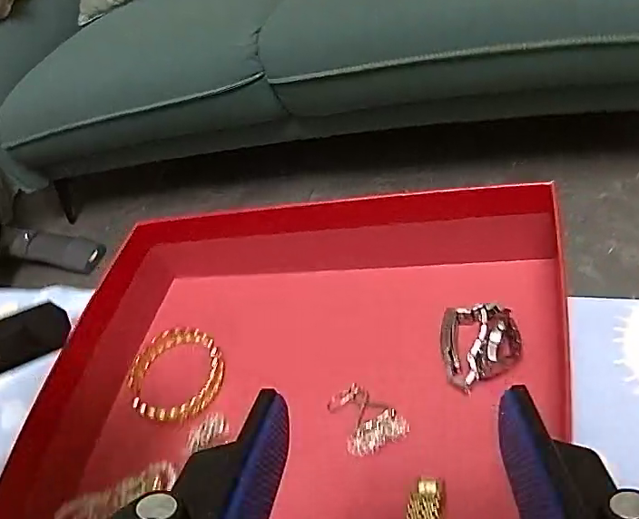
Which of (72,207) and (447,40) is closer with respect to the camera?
(447,40)

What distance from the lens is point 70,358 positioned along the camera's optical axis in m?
0.269

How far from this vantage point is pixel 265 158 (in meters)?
1.223

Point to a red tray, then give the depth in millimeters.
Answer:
[353, 217], 279 millimeters

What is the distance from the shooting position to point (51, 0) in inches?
46.57

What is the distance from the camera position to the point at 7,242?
1223 mm

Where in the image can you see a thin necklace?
(371, 423)

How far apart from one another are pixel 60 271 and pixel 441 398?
1156 millimetres

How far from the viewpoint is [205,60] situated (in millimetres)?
812

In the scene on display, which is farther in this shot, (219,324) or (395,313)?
(219,324)

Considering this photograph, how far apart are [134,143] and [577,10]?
75.3 centimetres

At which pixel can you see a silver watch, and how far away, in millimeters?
(480, 346), 227 millimeters

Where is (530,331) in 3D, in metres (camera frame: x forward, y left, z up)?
(0.238, -0.094, -0.033)

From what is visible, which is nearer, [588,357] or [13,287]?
[588,357]

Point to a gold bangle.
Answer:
(176, 373)

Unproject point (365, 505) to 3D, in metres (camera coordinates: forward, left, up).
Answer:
(0.209, -0.016, -0.099)

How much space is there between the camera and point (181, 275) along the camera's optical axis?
0.350m

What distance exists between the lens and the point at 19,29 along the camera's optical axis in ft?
3.671

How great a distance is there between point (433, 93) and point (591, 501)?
0.697m

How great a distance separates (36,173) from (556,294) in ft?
3.994

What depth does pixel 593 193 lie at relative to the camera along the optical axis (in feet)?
2.664
